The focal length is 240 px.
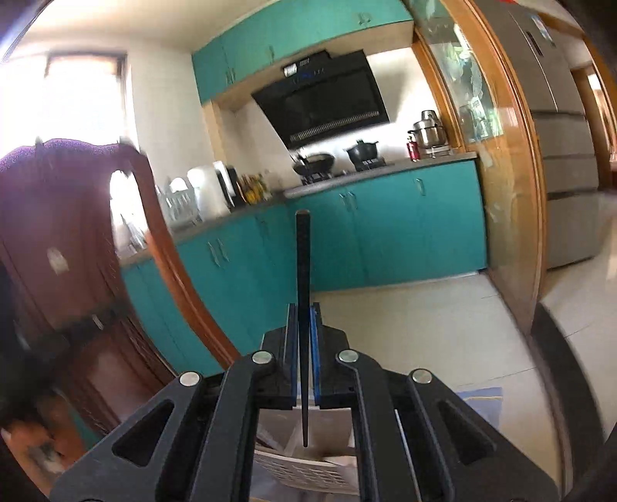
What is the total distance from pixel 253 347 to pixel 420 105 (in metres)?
1.994

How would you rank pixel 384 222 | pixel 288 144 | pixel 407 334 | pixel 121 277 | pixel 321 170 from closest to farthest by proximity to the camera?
1. pixel 121 277
2. pixel 407 334
3. pixel 384 222
4. pixel 321 170
5. pixel 288 144

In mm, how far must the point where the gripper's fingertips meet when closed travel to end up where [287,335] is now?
34

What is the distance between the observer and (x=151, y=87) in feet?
3.713

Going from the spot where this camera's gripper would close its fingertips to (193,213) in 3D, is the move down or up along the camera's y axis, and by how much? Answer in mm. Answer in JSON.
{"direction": "up", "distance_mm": 198}

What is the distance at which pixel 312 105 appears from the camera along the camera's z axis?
5.003 feet

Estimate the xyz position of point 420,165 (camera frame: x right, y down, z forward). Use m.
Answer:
(0.659, -0.491, 1.192)

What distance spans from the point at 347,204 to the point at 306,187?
0.940ft

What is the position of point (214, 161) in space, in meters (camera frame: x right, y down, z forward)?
(-0.727, -0.708, 1.703)

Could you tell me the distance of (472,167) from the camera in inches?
41.98

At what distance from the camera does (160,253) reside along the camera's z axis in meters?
0.344

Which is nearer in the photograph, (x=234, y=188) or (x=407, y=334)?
(x=407, y=334)

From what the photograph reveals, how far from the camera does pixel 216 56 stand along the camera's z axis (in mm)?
1381

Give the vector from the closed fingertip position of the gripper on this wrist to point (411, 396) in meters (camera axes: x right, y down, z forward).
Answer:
(0.032, 0.010, -0.070)

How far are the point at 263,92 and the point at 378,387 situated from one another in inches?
73.78

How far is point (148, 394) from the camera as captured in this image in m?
0.233

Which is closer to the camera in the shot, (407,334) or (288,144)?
(407,334)

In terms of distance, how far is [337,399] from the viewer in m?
0.065

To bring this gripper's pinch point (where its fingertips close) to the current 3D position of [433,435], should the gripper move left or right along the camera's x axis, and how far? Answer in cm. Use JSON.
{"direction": "right", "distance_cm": 3.2}

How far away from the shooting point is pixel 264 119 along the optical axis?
74.29 inches

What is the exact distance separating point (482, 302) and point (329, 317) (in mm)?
943

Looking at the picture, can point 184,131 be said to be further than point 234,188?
Yes

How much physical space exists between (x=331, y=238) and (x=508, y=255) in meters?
1.098

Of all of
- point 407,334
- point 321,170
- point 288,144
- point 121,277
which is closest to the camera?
point 121,277

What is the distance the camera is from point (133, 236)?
0.952m

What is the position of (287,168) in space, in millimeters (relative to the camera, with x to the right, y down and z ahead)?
(-155, -706, 1962)

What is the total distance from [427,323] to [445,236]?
550mm
